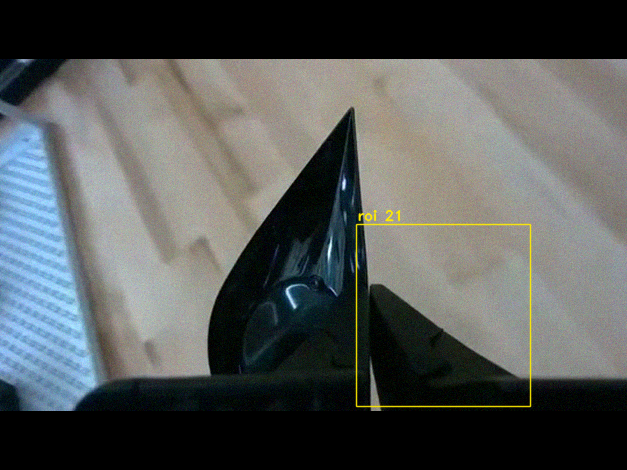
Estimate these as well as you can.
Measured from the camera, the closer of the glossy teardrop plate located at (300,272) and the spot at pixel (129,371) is the glossy teardrop plate located at (300,272).
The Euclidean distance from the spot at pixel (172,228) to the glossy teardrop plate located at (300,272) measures 22.4 centimeters.
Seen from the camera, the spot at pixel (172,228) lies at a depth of 31.5 centimeters.
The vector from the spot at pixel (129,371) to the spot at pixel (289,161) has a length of 20.5 centimeters.
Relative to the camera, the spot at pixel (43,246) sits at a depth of 35.9 centimeters.
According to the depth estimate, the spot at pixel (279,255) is 12.5 centimeters from the camera.
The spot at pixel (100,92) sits 38.6 centimeters from the camera.
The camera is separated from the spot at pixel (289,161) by 28.9 centimeters.
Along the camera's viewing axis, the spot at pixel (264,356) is 12.3 centimeters out.
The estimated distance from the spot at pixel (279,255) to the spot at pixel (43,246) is 33.3 centimeters.
